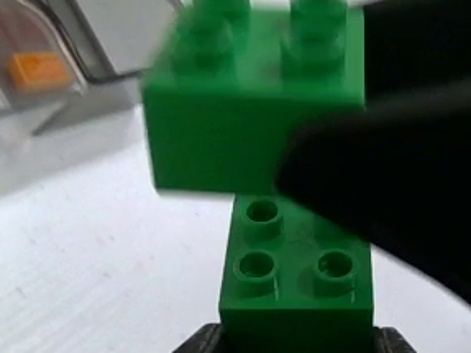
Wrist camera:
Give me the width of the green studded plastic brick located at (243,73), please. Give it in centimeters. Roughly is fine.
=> 3cm.
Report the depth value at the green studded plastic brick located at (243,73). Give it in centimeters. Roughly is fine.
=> 9cm.
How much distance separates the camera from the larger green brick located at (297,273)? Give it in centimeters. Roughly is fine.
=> 14cm.
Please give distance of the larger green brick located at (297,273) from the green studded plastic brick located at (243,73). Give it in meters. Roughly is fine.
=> 0.05m.
